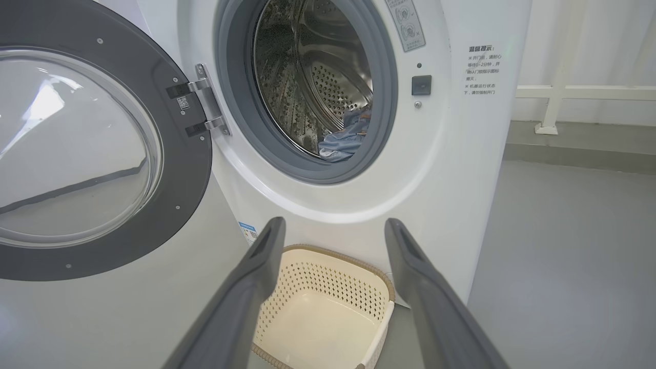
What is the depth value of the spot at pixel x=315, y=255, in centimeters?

The camera is 54.5 centimeters from the spot at pixel x=315, y=255.

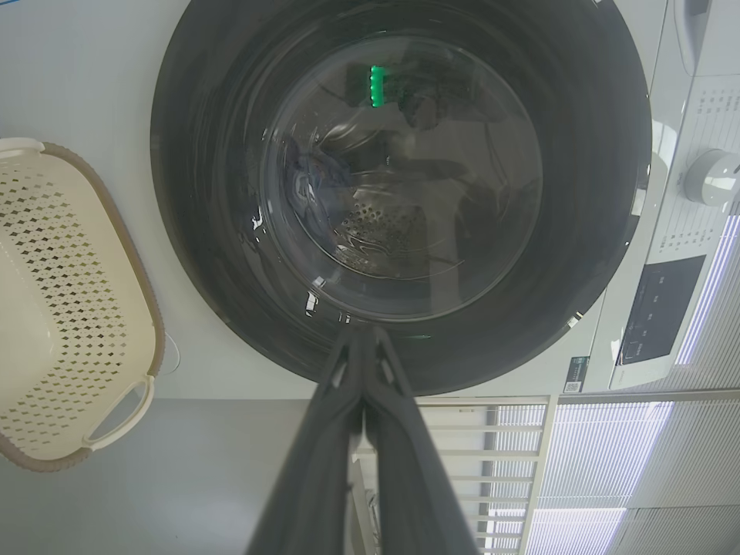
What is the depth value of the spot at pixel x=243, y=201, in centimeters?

The camera is 38.2 centimeters from the spot at pixel x=243, y=201.

